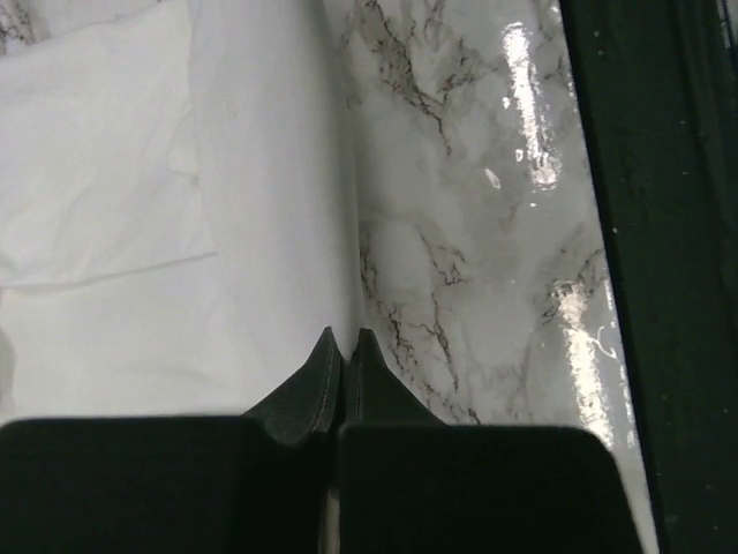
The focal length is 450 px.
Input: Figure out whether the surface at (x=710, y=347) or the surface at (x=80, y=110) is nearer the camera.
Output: surface at (x=710, y=347)
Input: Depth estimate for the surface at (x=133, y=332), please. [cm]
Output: 24.4
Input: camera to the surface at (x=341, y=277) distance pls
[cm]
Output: 21.8
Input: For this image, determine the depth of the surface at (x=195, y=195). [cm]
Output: 23.6
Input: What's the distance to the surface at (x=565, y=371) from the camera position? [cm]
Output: 20.7
